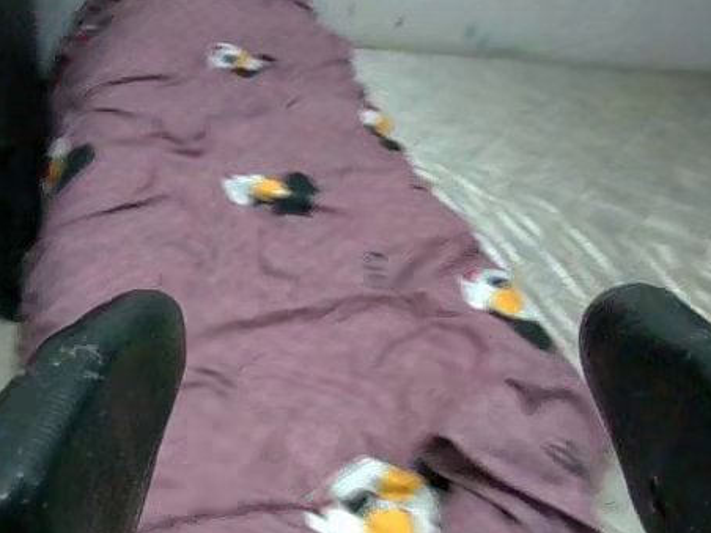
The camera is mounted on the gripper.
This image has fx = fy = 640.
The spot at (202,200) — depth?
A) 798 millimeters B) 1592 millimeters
A

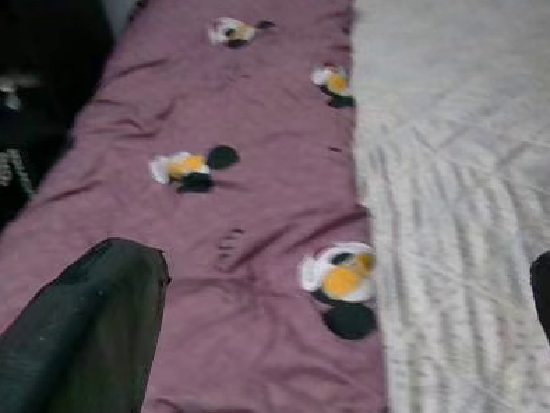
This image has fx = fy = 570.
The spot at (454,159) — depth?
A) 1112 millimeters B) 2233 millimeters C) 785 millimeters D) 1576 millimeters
C

